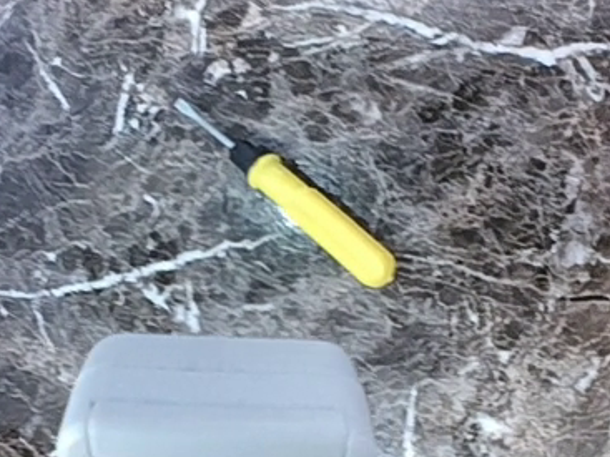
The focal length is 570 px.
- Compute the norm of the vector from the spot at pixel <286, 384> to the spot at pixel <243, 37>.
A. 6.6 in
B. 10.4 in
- B. 10.4 in
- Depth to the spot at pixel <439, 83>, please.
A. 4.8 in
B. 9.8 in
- B. 9.8 in
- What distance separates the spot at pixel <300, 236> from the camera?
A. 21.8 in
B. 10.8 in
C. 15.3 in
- B. 10.8 in
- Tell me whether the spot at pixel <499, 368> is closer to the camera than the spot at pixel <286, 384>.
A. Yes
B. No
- B. No
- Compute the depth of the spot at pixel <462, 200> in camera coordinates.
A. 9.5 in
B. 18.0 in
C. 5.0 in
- A. 9.5 in
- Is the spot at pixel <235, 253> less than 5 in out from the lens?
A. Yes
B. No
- B. No
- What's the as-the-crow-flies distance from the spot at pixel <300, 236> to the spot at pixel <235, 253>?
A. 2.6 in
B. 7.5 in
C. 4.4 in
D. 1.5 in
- D. 1.5 in
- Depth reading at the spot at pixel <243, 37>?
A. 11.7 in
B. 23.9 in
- A. 11.7 in
